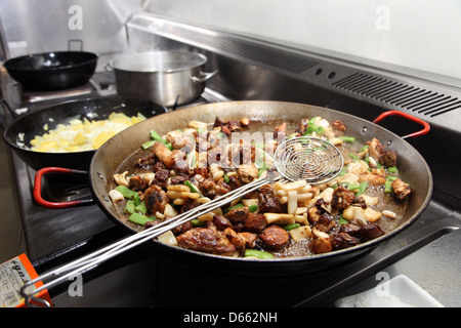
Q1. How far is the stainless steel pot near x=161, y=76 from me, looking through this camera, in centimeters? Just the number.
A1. 116.8

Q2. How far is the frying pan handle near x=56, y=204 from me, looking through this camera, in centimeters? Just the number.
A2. 66.8

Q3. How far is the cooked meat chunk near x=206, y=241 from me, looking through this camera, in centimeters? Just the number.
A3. 63.8

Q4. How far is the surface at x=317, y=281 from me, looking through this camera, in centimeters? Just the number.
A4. 69.9

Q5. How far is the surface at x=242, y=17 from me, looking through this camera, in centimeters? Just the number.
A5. 144.8

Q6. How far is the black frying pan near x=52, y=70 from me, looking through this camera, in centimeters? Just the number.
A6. 133.5

